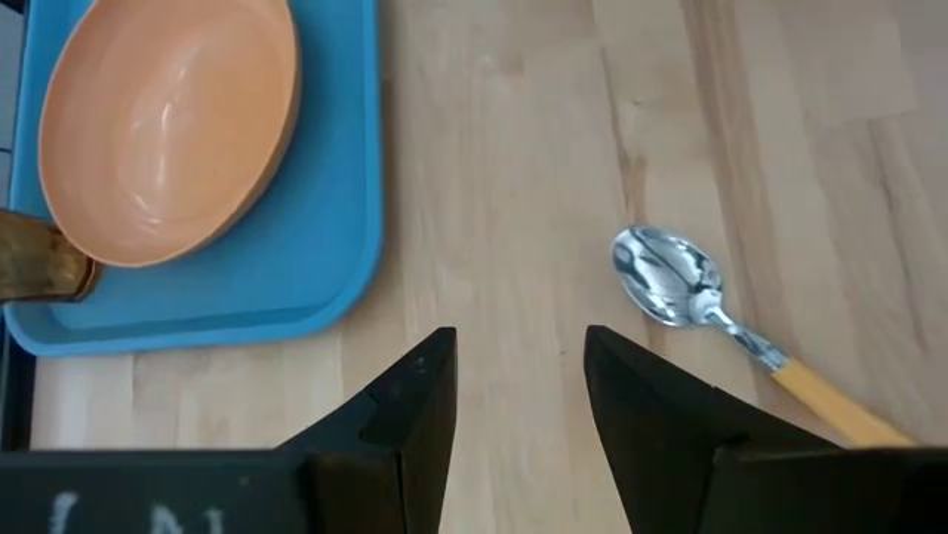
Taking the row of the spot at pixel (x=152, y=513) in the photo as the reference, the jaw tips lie above it.
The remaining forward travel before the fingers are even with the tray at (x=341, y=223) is 21.7 cm.
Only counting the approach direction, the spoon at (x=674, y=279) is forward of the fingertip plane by 12.5 cm.
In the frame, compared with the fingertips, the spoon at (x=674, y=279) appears higher.
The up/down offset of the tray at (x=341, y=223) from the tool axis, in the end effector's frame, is 2.4 cm down.
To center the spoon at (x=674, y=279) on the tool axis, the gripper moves 8.7 cm to the right and 2.9 cm down.
